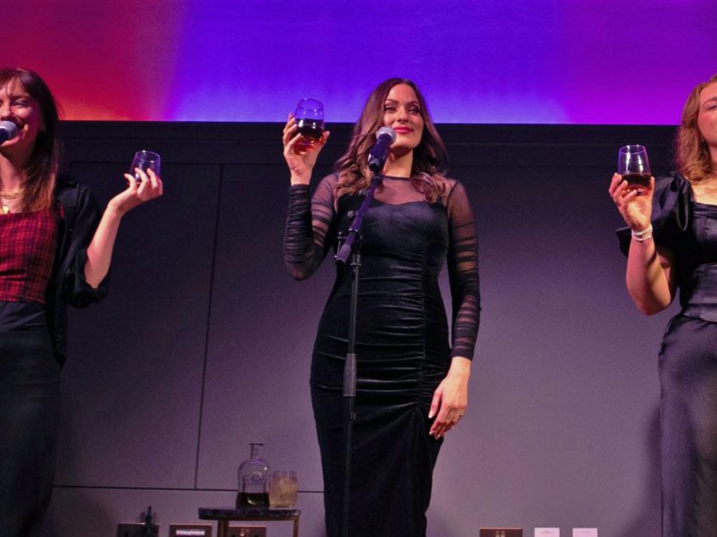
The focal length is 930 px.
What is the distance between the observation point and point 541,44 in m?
4.47

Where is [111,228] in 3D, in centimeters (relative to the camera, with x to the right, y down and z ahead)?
(-69, -11, 261)

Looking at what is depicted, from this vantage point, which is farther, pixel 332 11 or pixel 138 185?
pixel 332 11

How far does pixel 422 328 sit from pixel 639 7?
247cm

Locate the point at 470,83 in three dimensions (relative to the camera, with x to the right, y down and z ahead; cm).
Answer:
(54, -90, 454)

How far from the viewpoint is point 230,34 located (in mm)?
4542

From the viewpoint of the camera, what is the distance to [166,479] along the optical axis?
4069 millimetres

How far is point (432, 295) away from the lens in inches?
105

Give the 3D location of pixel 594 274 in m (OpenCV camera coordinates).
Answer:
(1.06, 0.03, 4.20)

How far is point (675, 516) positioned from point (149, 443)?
2380mm

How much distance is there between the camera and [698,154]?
9.56 ft

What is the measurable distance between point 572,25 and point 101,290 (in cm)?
279

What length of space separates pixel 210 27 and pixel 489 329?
1.98 metres

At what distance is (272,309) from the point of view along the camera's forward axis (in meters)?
4.25

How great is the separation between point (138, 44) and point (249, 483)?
2.24m

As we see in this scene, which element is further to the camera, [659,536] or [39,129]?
[659,536]

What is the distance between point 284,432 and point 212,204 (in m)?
1.12

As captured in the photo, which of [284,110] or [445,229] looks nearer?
[445,229]

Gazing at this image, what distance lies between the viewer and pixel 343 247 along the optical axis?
2203 mm

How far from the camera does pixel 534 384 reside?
4.10 m

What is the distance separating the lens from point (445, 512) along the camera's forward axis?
399cm
